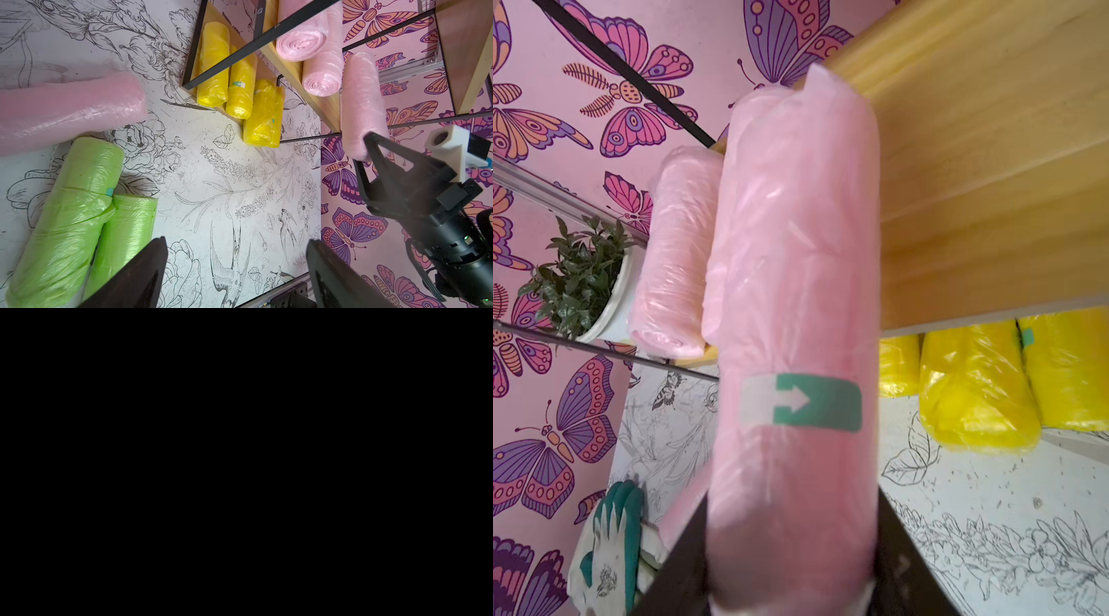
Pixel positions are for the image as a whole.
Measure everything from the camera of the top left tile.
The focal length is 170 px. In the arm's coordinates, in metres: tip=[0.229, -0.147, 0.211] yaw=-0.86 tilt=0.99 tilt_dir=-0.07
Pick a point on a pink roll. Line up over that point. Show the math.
Pink roll: at (69, 109)
Where the gripper would land: (140, 214)
Gap right in the image ≈ -0.071 m
Gap up in the image ≈ 0.100 m
Image right, in the arm's axes = (cos(yaw), sin(yaw)) = (cos(-0.86), sin(-0.86)) = (0.652, -0.758)
Image up, in the arm's axes = (-sin(yaw), cos(yaw)) = (0.758, 0.652)
Move = gap right × image right + gap up × image up = -0.071 × (0.652, -0.758) + 0.100 × (0.758, 0.652) = (0.030, 0.119) m
Goal = tip + move = (0.229, -0.147) + (0.030, 0.119) = (0.259, -0.028) m
Length of the move = √(0.030² + 0.119²) = 0.123 m
Lined up before the move (within 0.02 m)? 0.123 ≥ 0.02, so no
